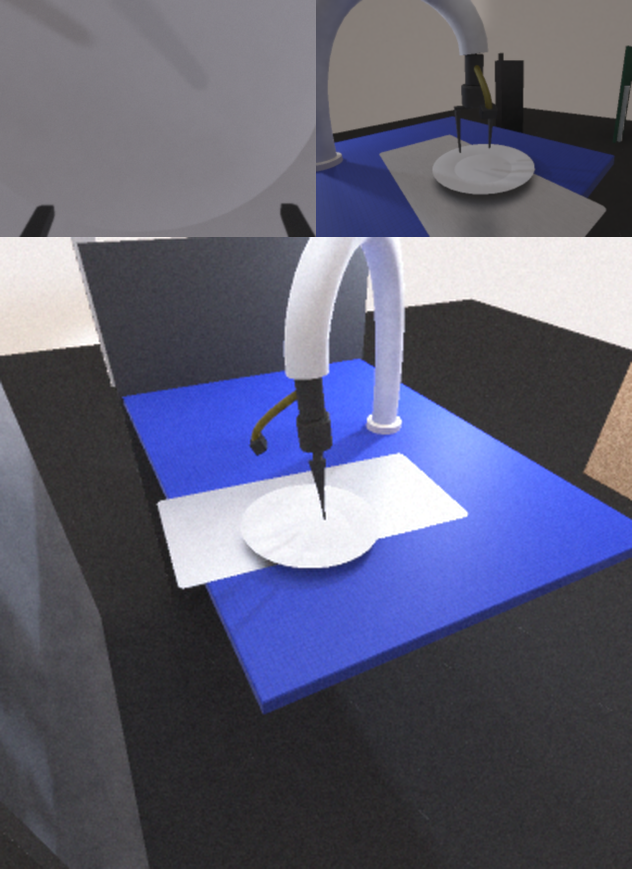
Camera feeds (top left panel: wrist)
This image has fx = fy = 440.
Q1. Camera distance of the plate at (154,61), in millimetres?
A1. 168 mm

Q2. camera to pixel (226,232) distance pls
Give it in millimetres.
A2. 210 mm

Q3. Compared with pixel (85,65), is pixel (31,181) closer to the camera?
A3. No

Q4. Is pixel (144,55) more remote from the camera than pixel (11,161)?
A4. No

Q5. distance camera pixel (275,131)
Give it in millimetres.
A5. 184 mm

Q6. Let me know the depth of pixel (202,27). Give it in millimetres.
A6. 161 mm

